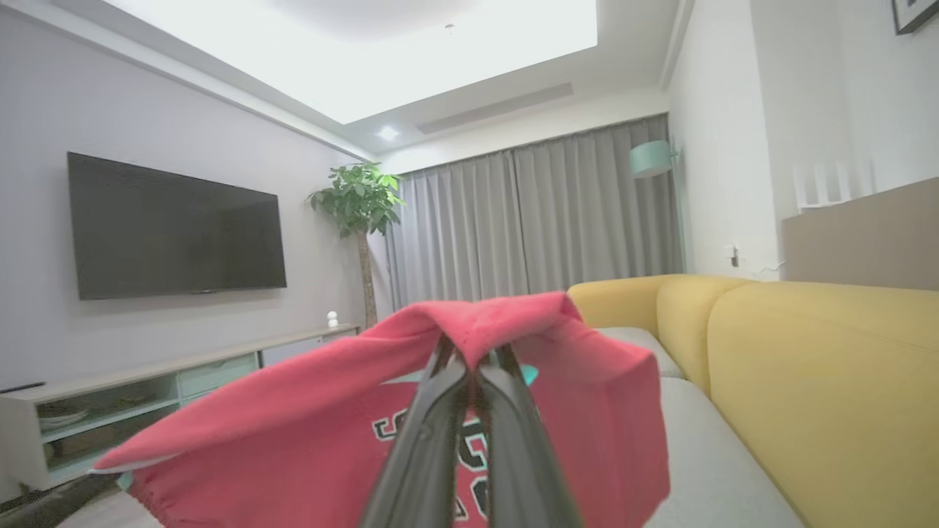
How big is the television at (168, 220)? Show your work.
Physical size ≈ 118.8 cm
Opposite edges: (72, 226), (279, 214)
Size in the image = √((279 − 72)² + (226 − 214)²) = 207 px
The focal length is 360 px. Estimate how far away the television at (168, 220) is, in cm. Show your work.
Distance = focal length × physical size / size in the image = 360 × 118.8 / 207 = 206.6 cm
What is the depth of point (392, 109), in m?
3.160
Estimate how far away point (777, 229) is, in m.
1.345
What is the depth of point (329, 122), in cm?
323.0
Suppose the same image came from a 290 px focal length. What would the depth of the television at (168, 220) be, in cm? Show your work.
Distance = focal length × physical size / size in the image = 290 × 118.8 / 207 = 166.4 cm
